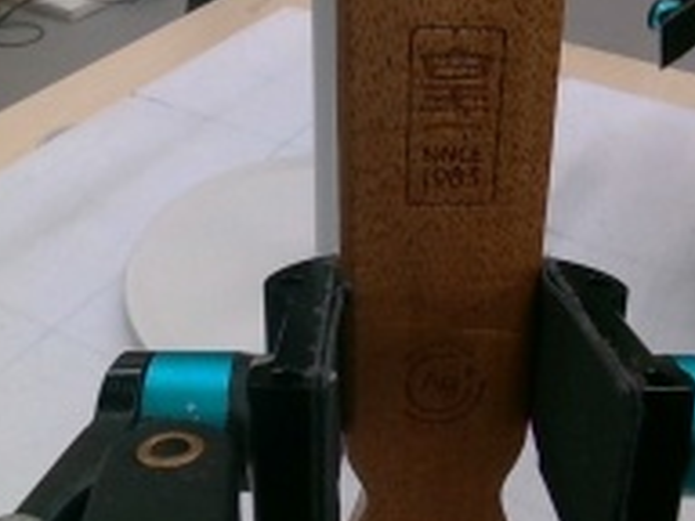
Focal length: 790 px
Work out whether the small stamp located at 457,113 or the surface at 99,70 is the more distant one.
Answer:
the surface at 99,70
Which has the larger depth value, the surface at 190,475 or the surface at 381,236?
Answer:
the surface at 381,236
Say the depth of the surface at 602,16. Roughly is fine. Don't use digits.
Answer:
eighty-nine inches
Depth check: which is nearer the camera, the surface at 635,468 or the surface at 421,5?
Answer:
the surface at 635,468
